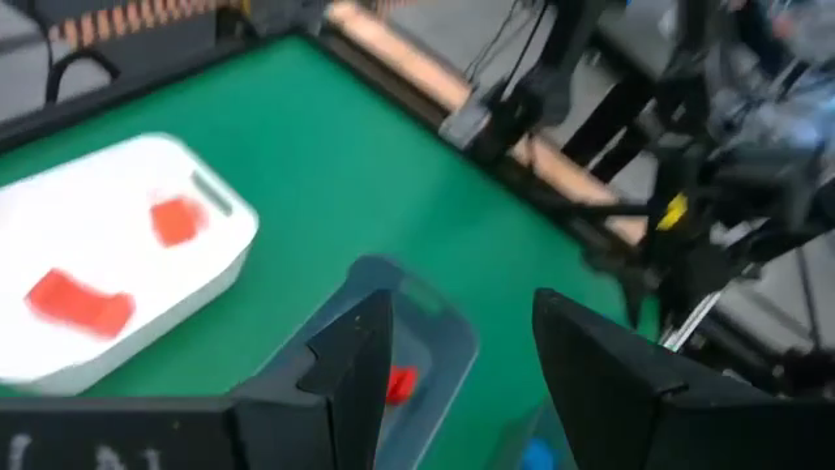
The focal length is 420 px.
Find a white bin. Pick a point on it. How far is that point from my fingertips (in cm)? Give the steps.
Where the fingertips would meet: pixel (459, 312), depth ≈ 11.0 cm
White bin: pixel (118, 261), depth ≈ 38.1 cm
Forward = object depth − fingertip depth = 38.1 − 11.0 = 27.1 cm
Right of the fingertips ≈ -28.6 cm
Down from the fingertips ≈ 0.2 cm
Straight-line distance = √(forward² + right² + down²) = √(27.1² + (-28.6)² + 0.2²) = 39.4 cm
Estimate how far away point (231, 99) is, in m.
0.540
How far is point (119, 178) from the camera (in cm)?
36.6
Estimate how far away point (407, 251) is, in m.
0.519
